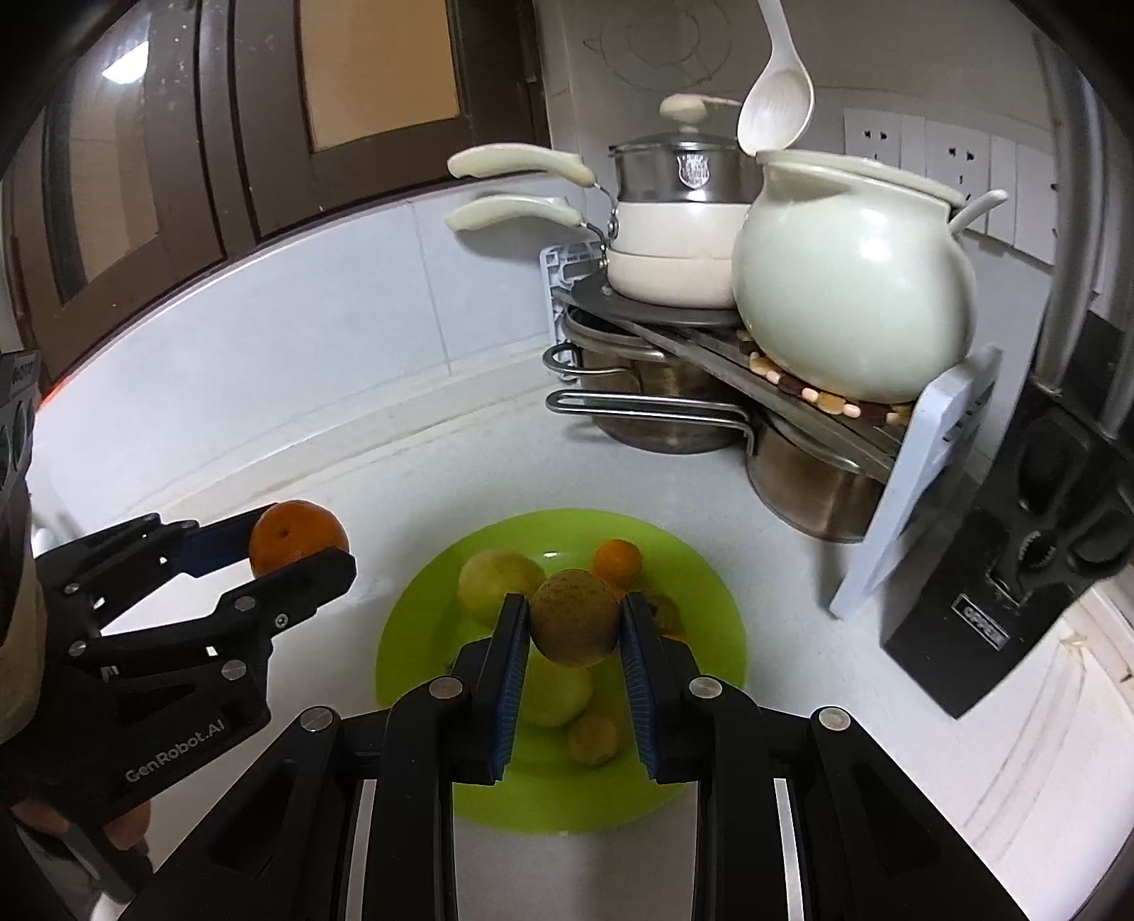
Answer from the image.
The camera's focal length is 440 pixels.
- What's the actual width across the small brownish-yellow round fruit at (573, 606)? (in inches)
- 0.9 inches
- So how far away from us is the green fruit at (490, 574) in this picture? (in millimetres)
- 243 millimetres
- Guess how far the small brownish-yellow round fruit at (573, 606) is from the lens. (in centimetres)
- 10.7 centimetres
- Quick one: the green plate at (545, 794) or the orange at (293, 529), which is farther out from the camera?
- the green plate
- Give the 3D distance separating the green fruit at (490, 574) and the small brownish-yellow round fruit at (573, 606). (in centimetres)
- 14.5 centimetres
